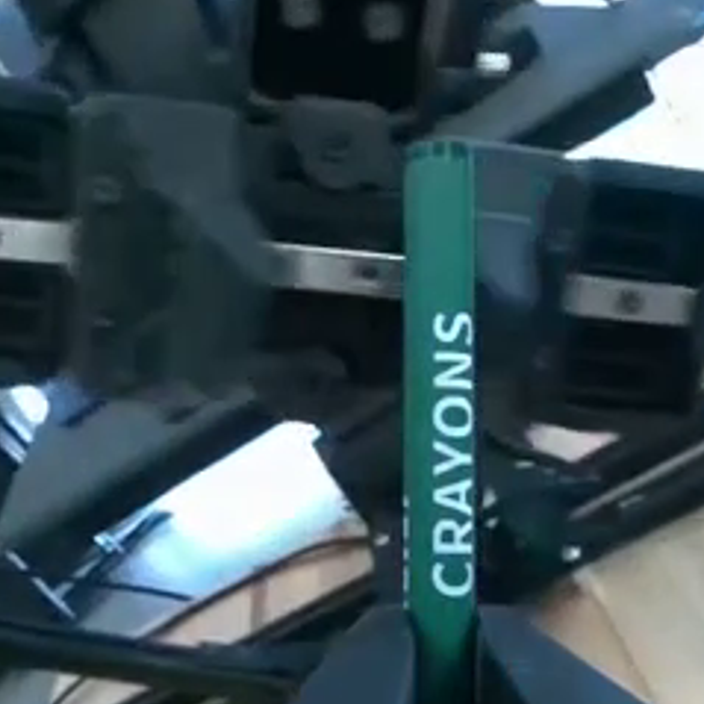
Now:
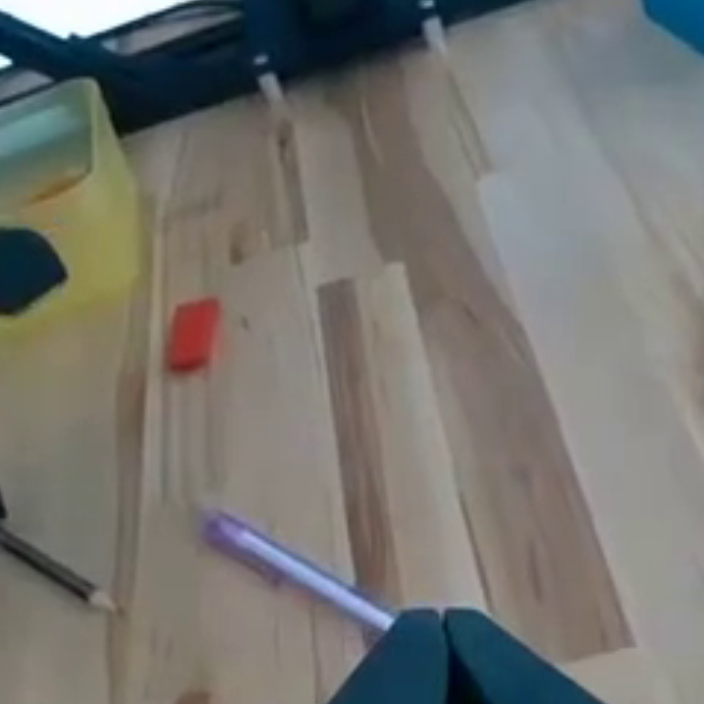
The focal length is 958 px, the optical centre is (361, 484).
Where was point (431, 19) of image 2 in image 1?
[581, 569]
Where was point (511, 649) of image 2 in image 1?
on the gripper
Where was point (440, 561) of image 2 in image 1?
out of view
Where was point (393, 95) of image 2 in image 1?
hidden
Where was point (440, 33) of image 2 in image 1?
[595, 581]
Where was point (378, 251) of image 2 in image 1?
out of view
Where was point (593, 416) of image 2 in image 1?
out of view
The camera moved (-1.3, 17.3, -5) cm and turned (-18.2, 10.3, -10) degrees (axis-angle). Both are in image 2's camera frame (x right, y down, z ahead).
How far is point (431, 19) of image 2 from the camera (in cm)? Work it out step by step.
Same point in image 1: (581, 569)
Lens distortion: small
Corrected for the turn = (581, 569) rotated by (18.2, -10.3, 10) degrees = (416, 285)
Disparity in y = 285 - 19 = 266 px
Pixels from centre = 285 - 484 = -199 px
Depth = (focal length * move down - pixels from centre * move ahead) / disparity = (958 * 17.3 - (-199) * (-5)) / 266 = (16573.4 - 995) / 266 = 15578.4 / 266 = 58.6 cm
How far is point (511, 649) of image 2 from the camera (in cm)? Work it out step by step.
Same point in image 1: it moves with the camera, so can't triangulate
Depth ~ 9.3 cm
